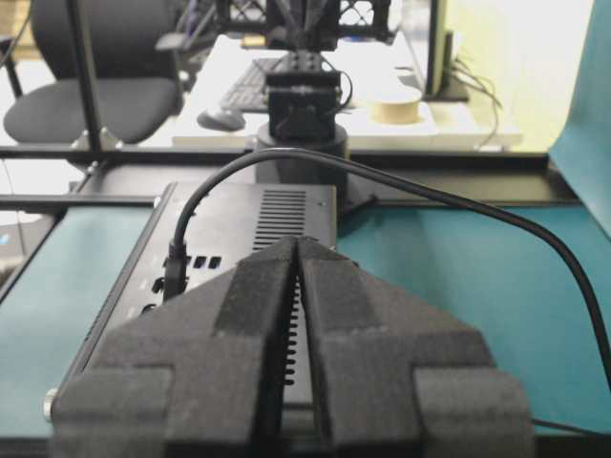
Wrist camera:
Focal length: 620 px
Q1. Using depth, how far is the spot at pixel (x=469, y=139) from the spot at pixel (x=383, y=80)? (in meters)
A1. 0.298 m.

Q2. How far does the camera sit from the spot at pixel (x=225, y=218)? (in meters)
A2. 0.393 m.

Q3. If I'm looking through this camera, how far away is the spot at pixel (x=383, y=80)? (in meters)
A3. 1.298 m.

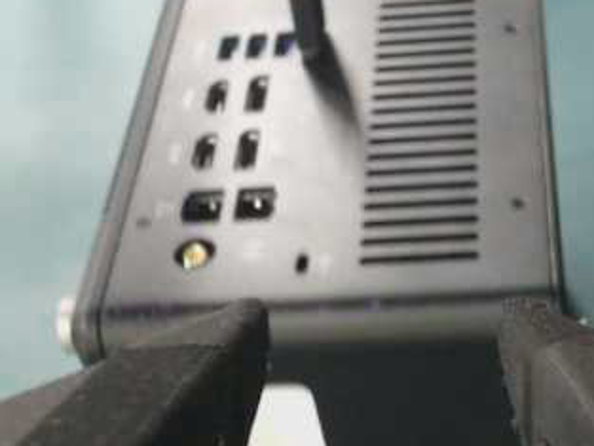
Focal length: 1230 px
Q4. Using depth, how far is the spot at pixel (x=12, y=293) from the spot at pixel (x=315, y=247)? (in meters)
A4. 0.319 m.

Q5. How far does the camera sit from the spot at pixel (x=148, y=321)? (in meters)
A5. 0.297 m.

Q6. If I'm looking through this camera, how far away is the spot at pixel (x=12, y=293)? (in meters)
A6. 0.589 m.

